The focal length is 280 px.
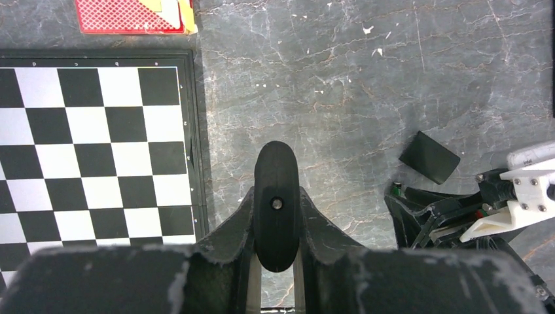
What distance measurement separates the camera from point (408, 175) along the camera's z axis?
337 mm

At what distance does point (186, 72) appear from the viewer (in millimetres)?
264

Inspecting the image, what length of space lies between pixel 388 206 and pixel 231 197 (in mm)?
184

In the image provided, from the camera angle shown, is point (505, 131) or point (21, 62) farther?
point (505, 131)

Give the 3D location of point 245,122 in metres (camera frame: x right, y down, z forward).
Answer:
(-0.039, -0.038, 0.302)

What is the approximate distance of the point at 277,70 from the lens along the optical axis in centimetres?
28.9

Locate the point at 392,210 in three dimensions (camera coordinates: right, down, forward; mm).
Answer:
(125, 60, 320)

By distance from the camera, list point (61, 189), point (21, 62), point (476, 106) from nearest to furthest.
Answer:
1. point (21, 62)
2. point (61, 189)
3. point (476, 106)

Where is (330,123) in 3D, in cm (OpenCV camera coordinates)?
(5.3, -3.7, 31.0)

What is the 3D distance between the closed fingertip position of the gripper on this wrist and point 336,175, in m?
0.192

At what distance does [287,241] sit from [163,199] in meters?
0.244

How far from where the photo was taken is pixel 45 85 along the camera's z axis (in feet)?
0.841

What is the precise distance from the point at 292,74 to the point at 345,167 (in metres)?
0.121

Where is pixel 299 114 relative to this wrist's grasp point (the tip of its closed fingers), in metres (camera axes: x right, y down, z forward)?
(0.021, -0.065, 0.155)

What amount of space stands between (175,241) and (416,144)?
0.294 meters

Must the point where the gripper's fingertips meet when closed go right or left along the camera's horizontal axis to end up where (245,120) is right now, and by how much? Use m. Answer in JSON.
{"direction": "left", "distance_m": 0.037}

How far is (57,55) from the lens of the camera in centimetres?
25.1

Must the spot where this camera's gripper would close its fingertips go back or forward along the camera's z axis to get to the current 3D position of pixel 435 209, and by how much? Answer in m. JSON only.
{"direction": "forward", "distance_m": 0.068}

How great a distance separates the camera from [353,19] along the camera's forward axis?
280mm

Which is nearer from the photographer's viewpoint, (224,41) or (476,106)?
(224,41)

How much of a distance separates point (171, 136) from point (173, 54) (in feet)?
0.253

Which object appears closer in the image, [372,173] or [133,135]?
[133,135]

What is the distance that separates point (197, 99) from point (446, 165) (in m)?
0.288

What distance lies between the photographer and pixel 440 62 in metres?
0.300

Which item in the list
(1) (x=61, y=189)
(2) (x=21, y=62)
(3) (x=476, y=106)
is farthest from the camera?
(3) (x=476, y=106)

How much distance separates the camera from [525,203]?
0.531ft

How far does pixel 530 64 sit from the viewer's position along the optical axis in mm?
308
